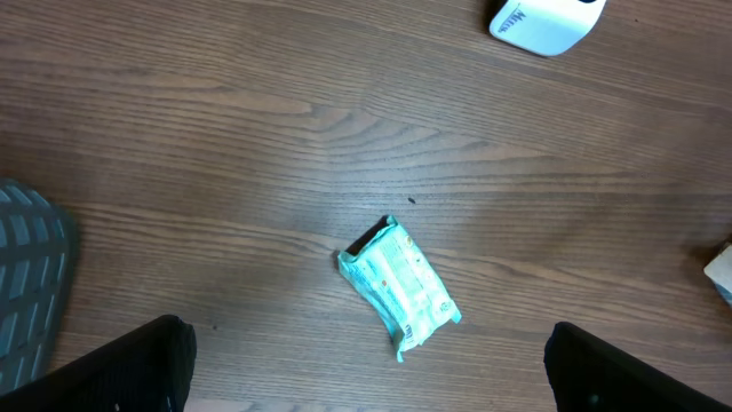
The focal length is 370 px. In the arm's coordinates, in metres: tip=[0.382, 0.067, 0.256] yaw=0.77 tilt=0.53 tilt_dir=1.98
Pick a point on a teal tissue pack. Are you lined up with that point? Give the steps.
Teal tissue pack: at (384, 267)
Going straight down, the gripper lands at: (310, 252)
Offset right in the image ≈ 0.065 m
Offset up in the image ≈ -0.012 m
Image right, in the arm's axes = (cos(yaw), sin(yaw)) = (cos(0.77), sin(0.77)) = (0.718, 0.696)
Image up, in the arm's axes = (-sin(yaw), cos(yaw)) = (-0.696, 0.718)
Move = offset right × image right + offset up × image up = 0.065 × (0.718, 0.696) + (-0.012) × (-0.696, 0.718) = (0.055, 0.037) m
Goal = tip + move = (0.382, 0.067) + (0.055, 0.037) = (0.437, 0.104) m
Distance to move = √(0.055² + 0.037²) = 0.066 m
Lined up (within 0.02 m)? 0.066 ≥ 0.02, so no
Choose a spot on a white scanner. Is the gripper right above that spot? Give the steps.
White scanner: at (542, 26)
Going straight down, the gripper lands at: (310, 252)
Offset right in the image ≈ 0.217 m
Offset up in the image ≈ 0.220 m
Image right, in the arm's axes = (cos(yaw), sin(yaw)) = (cos(0.77), sin(0.77)) = (0.718, 0.696)
Image up, in the arm's axes = (-sin(yaw), cos(yaw)) = (-0.696, 0.718)
Move = offset right × image right + offset up × image up = 0.217 × (0.718, 0.696) + 0.220 × (-0.696, 0.718) = (0.003, 0.309) m
Goal = tip + move = (0.382, 0.067) + (0.003, 0.309) = (0.385, 0.376) m
Distance to move = √(0.003² + 0.309²) = 0.309 m
Lined up (within 0.02 m)? 0.309 ≥ 0.02, so no
